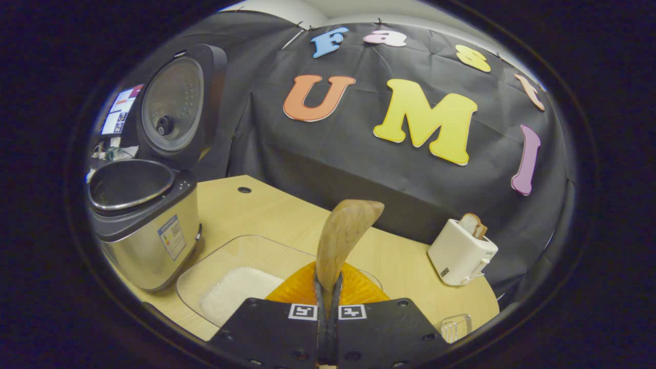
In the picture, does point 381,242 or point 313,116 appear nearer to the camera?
point 381,242

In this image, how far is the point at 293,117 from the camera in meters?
0.701

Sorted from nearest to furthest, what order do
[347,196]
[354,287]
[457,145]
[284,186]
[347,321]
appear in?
[347,321] < [354,287] < [457,145] < [347,196] < [284,186]

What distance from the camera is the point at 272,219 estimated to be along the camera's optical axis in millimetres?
478

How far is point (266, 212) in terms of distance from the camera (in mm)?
503

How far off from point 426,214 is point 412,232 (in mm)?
101

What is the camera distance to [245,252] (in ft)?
0.970

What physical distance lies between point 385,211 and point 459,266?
1.190 feet

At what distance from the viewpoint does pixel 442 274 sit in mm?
335

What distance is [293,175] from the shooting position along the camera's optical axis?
0.754m

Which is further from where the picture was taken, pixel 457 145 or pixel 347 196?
pixel 347 196

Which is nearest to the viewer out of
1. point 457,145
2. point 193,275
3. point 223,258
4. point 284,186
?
point 193,275

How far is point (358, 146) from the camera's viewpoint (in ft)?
1.950

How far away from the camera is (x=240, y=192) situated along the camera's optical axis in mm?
585

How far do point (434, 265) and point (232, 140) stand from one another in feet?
3.814

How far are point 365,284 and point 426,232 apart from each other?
578 mm

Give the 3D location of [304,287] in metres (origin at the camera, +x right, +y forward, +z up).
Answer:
(-0.014, 0.098, -0.066)

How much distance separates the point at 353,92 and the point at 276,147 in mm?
463

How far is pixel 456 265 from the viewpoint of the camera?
0.999ft

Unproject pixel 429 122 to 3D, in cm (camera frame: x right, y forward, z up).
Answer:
(36.4, 45.0, 30.9)

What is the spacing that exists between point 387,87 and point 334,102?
23.7 centimetres

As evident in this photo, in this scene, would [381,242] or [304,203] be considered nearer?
[381,242]

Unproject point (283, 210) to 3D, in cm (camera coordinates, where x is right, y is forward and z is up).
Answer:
(-14.2, 55.0, -4.0)
